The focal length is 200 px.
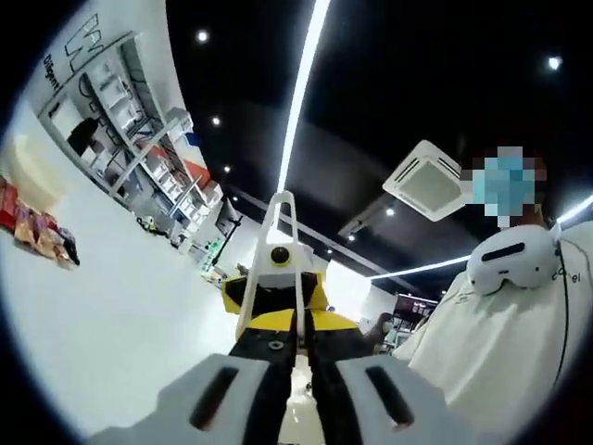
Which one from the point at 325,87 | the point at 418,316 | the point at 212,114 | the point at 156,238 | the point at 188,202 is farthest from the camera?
the point at 188,202

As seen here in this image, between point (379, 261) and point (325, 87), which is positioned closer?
point (325, 87)

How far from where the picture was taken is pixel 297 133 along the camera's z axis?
8.680 feet

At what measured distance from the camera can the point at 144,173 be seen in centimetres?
274.1

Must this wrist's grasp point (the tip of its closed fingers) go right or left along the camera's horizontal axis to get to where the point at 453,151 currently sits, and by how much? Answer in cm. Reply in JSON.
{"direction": "right", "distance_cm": 175.2}

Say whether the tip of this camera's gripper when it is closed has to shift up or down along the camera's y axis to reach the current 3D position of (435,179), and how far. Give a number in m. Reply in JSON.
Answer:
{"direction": "up", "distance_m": 0.585}

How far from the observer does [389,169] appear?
2411 millimetres

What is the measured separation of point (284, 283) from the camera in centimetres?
21.5

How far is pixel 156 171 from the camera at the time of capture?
2628mm

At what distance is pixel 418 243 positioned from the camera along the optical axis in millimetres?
3454

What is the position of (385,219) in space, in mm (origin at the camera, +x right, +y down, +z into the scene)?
(1590, -75, 3388)

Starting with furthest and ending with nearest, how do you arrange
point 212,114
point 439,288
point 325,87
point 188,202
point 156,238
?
point 439,288 > point 188,202 > point 212,114 > point 325,87 > point 156,238

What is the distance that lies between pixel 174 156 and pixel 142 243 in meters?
3.19

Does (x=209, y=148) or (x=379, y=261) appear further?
(x=379, y=261)

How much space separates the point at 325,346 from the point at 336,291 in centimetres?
594.2

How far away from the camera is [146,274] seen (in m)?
0.36

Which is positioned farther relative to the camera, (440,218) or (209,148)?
(209,148)

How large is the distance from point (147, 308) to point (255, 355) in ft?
0.97

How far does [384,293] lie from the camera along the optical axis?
579.0 centimetres

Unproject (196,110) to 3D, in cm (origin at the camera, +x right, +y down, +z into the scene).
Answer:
(-207.4, -225.4, 303.8)

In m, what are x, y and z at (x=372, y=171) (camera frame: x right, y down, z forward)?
(1.047, -0.739, 2.614)

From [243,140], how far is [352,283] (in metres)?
4.99

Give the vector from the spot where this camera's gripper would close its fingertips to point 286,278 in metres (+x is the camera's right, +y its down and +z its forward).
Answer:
(-0.013, 0.012, 0.092)

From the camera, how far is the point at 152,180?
278.5cm

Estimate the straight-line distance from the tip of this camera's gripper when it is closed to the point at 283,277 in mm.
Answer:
94

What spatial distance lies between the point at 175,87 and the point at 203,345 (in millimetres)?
4036

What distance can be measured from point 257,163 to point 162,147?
2018 mm
